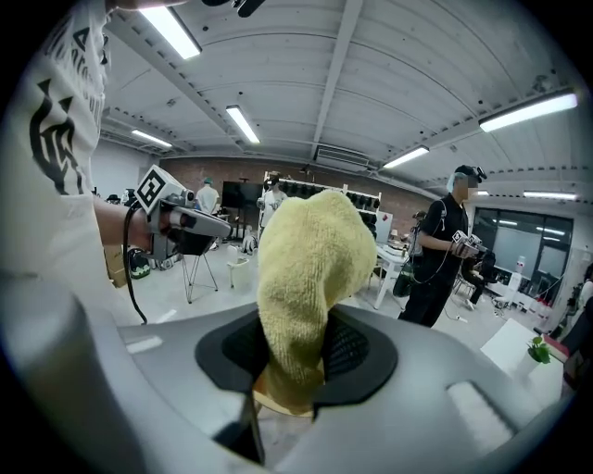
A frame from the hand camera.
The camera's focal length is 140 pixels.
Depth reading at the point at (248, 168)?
About 3.96m
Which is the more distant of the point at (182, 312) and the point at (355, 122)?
The point at (355, 122)
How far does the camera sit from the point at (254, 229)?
About 3.97m
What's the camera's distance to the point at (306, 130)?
About 2.63m
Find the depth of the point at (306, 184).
About 3.34m
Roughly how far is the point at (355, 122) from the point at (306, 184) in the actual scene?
About 1.74m
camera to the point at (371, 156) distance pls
About 3.07m
